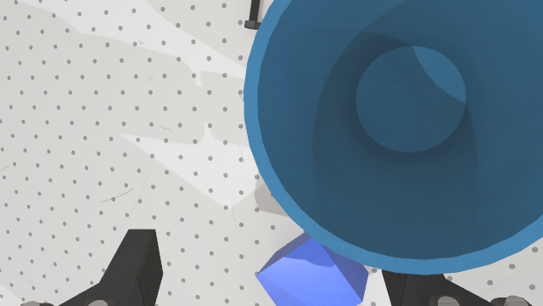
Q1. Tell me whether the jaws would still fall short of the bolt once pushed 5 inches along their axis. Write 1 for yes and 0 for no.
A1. 0

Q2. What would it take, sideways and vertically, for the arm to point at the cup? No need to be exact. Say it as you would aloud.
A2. right by two inches, up by zero inches

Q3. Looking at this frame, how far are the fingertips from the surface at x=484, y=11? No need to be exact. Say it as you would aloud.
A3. three inches

